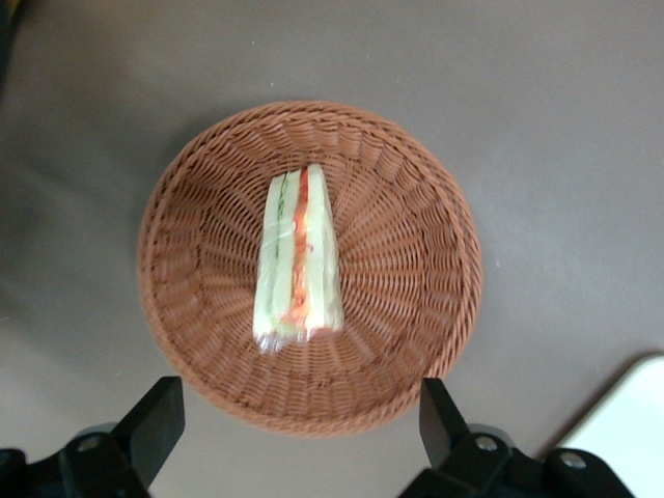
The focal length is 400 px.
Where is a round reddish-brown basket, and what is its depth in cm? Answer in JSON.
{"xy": [187, 209], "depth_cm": 35.8}
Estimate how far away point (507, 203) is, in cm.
36.8
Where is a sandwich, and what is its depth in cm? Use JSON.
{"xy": [299, 260], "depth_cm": 29.0}
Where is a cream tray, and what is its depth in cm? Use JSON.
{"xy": [628, 425], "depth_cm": 40.2}
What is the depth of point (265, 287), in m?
0.284
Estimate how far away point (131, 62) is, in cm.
36.6
